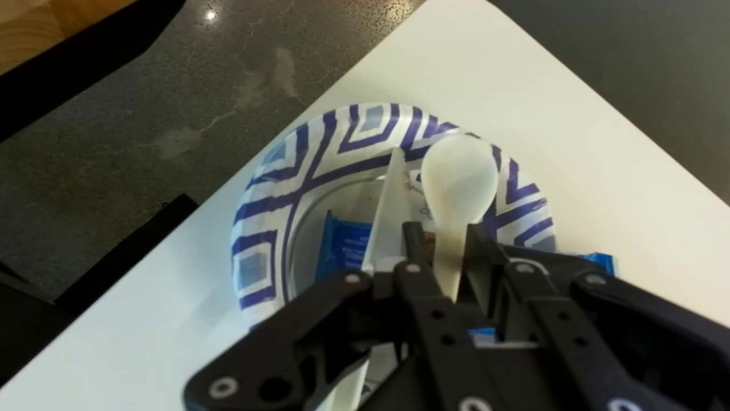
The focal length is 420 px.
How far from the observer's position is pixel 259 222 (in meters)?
0.158

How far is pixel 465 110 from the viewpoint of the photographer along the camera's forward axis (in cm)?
26.1

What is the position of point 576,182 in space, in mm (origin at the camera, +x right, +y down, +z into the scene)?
(135, -16, 270)

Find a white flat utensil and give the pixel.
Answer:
(390, 212)

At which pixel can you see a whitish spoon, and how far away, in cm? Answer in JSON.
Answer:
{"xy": [459, 177], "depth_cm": 19.0}

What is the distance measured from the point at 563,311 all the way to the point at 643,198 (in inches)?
9.28

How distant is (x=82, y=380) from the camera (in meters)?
0.150

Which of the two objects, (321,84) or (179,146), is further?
(321,84)

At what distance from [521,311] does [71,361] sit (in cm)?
15.5

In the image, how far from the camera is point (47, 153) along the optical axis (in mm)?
853

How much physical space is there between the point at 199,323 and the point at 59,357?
0.155ft

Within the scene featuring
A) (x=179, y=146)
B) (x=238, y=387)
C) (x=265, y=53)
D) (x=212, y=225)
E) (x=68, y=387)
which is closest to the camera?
(x=238, y=387)

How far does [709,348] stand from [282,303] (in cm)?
12.6

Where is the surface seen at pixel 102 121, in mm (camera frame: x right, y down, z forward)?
(-576, -187, 911)

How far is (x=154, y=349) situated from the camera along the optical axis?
161 millimetres

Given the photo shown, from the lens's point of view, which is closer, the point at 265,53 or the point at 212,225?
the point at 212,225

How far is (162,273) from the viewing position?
0.170 metres

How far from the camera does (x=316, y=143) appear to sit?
0.176 meters

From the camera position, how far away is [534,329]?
0.321 feet
